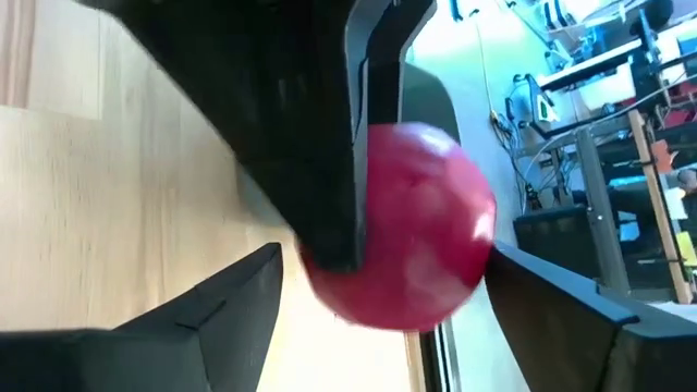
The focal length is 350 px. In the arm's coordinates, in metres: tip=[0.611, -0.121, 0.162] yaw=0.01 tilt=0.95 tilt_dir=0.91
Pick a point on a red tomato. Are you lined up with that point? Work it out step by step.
Red tomato: at (431, 203)
Where the gripper would land, going straight down: (389, 257)
Error right in the picture ≈ -0.008 m (measured parallel to the ground, though from here the point appears right of the landing spot)
Error up in the picture ≈ 0.010 m
Picture right, in the arm's axes = (cos(yaw), sin(yaw)) = (cos(0.01), sin(0.01)) = (1.000, 0.010)
Picture up, in the arm's axes = (-sin(yaw), cos(yaw)) = (-0.010, 1.000)
Move = error right × picture right + error up × picture up = -0.008 × (1.000, 0.010) + 0.010 × (-0.010, 1.000) = (-0.008, 0.010) m
New position = tip + move = (0.611, -0.121) + (-0.008, 0.010) = (0.603, -0.111) m
Distance to move = √((-0.008)² + 0.010²) = 0.013 m
Lined up (within 0.02 m)? 0.013 < 0.02, so yes
